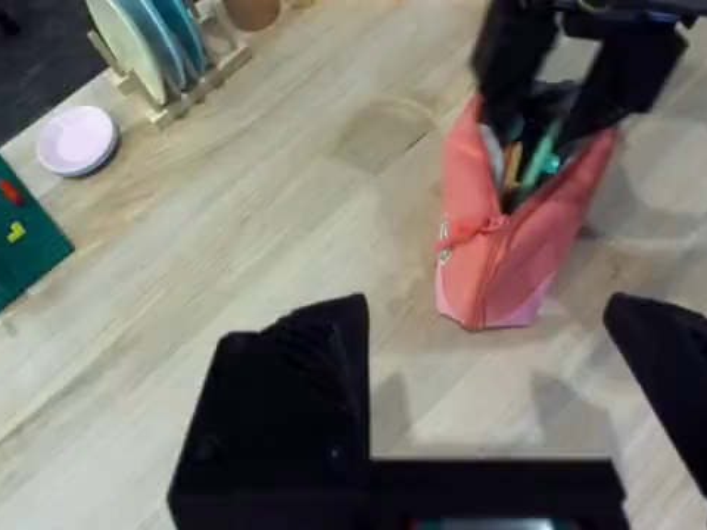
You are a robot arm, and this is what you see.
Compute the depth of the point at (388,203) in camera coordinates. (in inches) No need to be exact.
About 19 inches from the camera.
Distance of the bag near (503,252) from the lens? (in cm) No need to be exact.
36 centimeters.
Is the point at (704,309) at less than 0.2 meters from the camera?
No.
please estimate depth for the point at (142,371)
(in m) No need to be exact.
The depth is 0.46 meters.
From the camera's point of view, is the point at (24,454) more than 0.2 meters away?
Yes.
